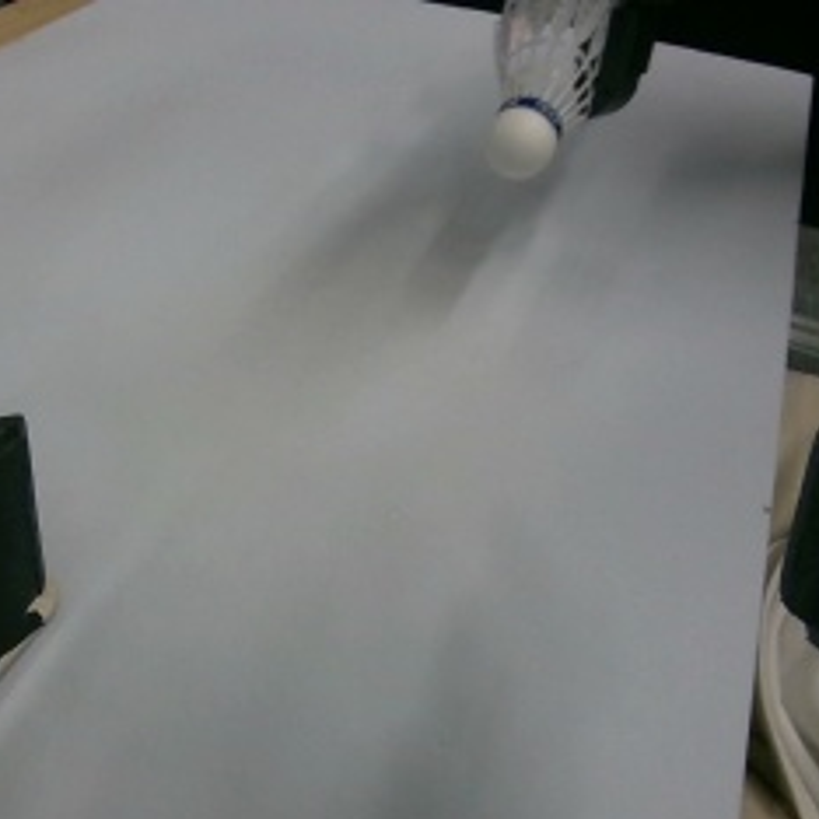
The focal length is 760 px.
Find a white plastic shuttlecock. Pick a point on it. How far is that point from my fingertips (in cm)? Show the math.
Where the fingertips would meet: at (404, 471), depth ≈ 11.4 cm
White plastic shuttlecock: at (568, 54), depth ≈ 28.0 cm
Forward = object depth - fingertip depth = 28.0 - 11.4 = 16.6 cm
Right of the fingertips ≈ 7.5 cm
Down from the fingertips ≈ -14.3 cm
Straight-line distance = sqrt(forward^2 + right^2 + down^2) = sqrt(16.6^2 + 7.5^2 + (-14.3)^2) = 23.2 cm
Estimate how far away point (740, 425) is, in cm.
28.6
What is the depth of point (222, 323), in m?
0.315
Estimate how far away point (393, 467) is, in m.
0.265
